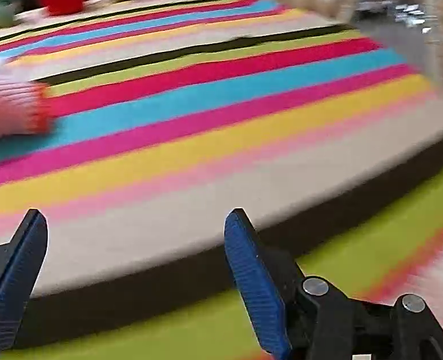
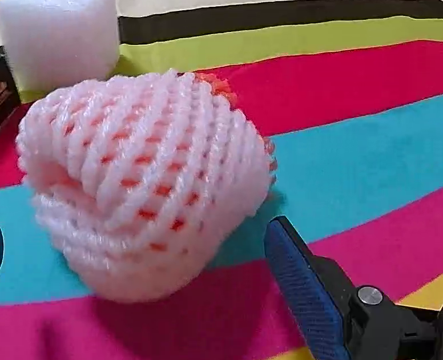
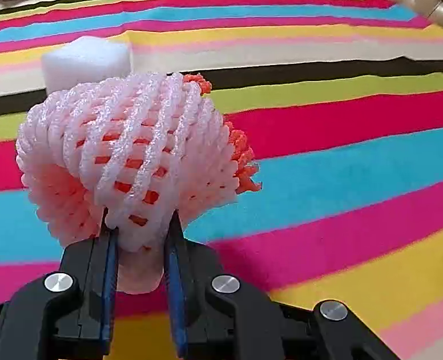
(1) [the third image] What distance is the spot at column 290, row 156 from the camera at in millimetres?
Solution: 278 millimeters
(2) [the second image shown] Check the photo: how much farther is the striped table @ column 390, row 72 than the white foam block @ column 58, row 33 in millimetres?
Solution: 83 millimeters
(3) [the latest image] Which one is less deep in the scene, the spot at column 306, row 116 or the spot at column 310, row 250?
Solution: the spot at column 310, row 250
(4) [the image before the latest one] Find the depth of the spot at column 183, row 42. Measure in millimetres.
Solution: 244 millimeters
